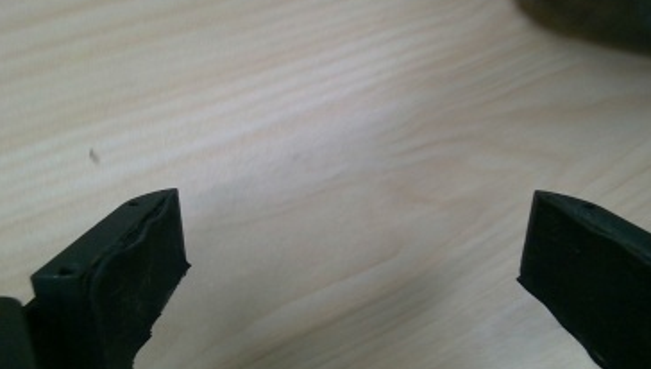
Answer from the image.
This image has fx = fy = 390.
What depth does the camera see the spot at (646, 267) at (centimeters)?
6

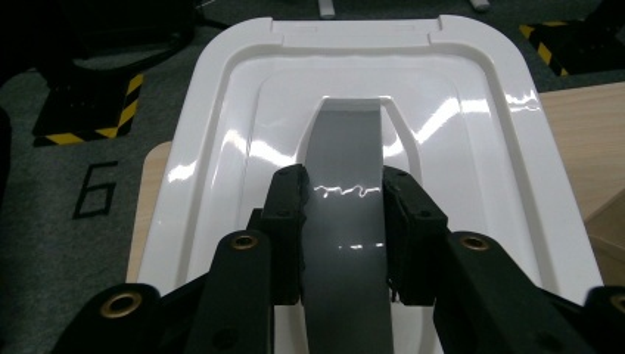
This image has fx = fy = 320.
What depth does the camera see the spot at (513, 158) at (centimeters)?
13

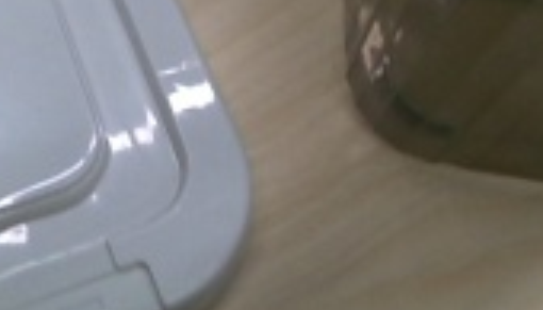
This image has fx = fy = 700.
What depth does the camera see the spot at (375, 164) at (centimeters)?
21

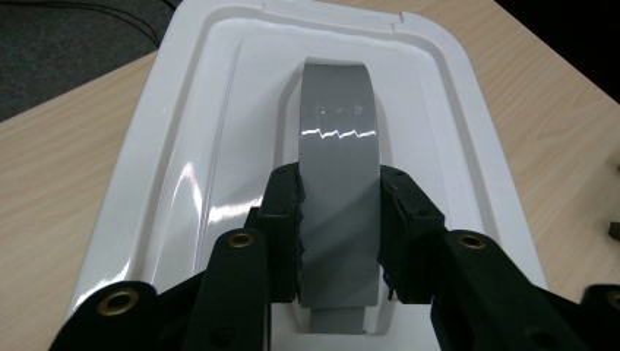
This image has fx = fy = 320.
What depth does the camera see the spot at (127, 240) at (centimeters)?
11

